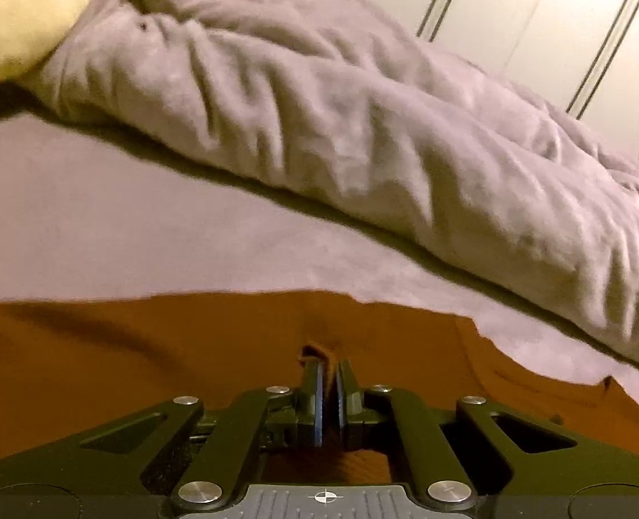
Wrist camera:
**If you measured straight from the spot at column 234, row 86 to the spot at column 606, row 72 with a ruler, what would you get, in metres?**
1.986m

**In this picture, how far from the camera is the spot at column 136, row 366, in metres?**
0.208m

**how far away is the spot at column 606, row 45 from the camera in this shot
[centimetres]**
144.9cm

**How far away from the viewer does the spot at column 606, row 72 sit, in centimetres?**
151.7cm

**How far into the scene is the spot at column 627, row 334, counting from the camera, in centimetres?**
37.0cm

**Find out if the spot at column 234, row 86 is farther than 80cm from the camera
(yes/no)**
no

